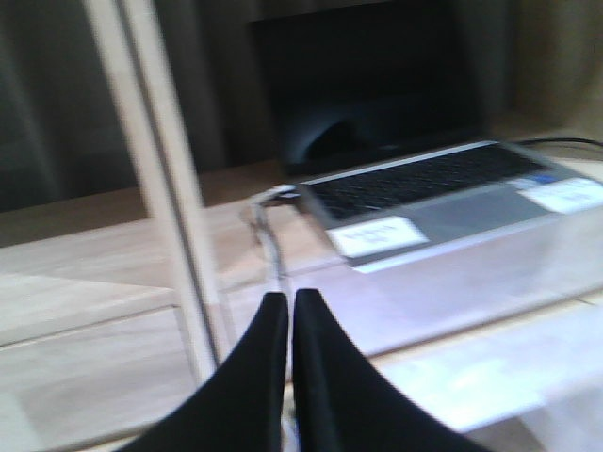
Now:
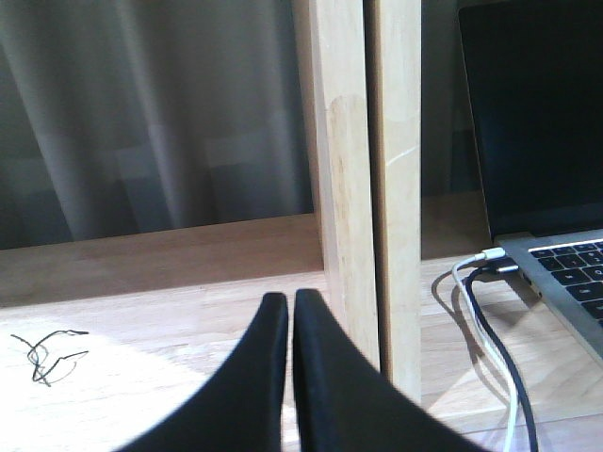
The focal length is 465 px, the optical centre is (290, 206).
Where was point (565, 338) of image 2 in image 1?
[313, 228]
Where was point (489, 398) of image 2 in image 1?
[259, 262]
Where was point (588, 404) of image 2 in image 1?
[315, 257]
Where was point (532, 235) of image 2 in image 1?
[312, 177]
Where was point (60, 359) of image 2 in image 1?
out of view
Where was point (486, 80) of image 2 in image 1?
[275, 73]
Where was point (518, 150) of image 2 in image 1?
[300, 120]
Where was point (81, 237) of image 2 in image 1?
out of view
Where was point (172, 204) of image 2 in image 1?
[53, 186]
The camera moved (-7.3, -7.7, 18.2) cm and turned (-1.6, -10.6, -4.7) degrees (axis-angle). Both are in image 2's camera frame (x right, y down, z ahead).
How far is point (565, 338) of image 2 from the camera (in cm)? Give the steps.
Match in image 1: (313, 228)
Lens distortion: small
With the camera's turn undone = (313, 228) rotated by (1.6, 10.6, 4.7) degrees = (399, 221)
Parallax in x = 399 - 565 = -166 px
Pixels from centre = 399 - 290 = 109 px
Depth = (focal length · move right - pixels from centre · move ahead) / parallax = (465 · (-7.3) - 109 · 18.2) / (-166) = (-3394.5 - 1983.8) / (-166) = -5378.3 / (-166) = 32.4 cm
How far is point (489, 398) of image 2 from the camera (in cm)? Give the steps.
Match in image 1: (259, 262)
Lens distortion: small
With the camera's turn undone = (259, 262) rotated by (1.6, 10.6, 4.7) degrees = (341, 250)
Parallax in x = 341 - 489 = -148 px
Pixels from centre = 341 - 290 = 51 px
Depth = (focal length · move right - pixels from centre · move ahead) / parallax = (465 · (-7.3) - 51 · 18.2) / (-148) = (-3394.5 - 928.2) / (-148) = -4322.7 / (-148) = 29.2 cm
